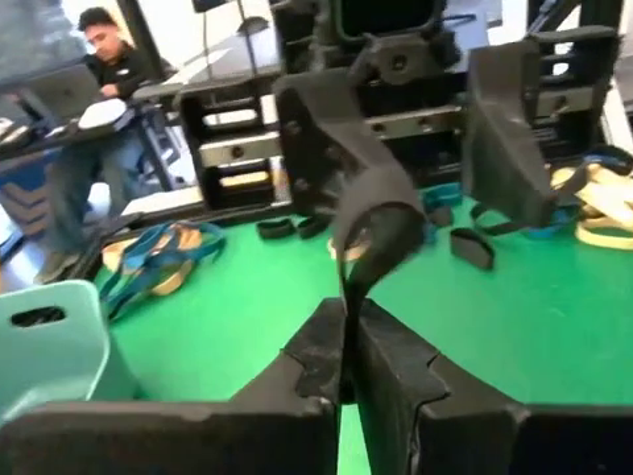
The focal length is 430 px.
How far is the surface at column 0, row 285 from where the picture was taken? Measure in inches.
The surface at column 0, row 285 sits about 95.2 inches away.
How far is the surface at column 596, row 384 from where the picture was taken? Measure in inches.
The surface at column 596, row 384 sits about 12.8 inches away.
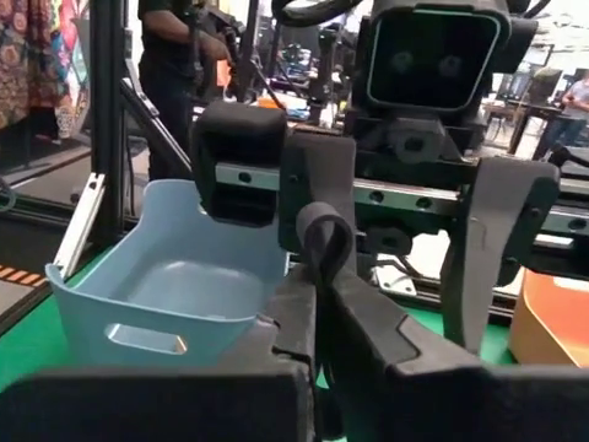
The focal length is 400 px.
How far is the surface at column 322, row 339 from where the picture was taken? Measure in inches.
The surface at column 322, row 339 sits about 3.8 inches away.
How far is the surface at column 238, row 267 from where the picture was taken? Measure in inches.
The surface at column 238, row 267 sits about 21.6 inches away.
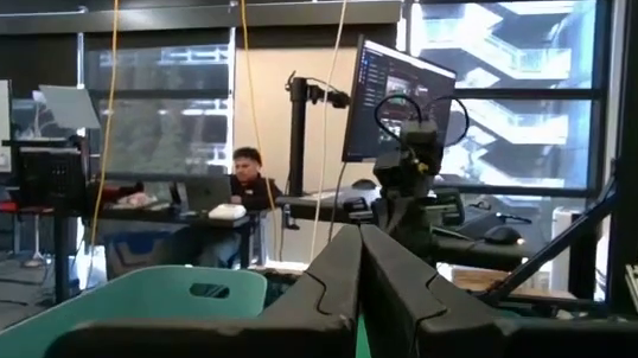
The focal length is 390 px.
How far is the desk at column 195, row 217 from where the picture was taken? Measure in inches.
The desk at column 195, row 217 sits about 84.4 inches away.
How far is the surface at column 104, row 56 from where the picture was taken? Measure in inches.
The surface at column 104, row 56 sits about 131.4 inches away.
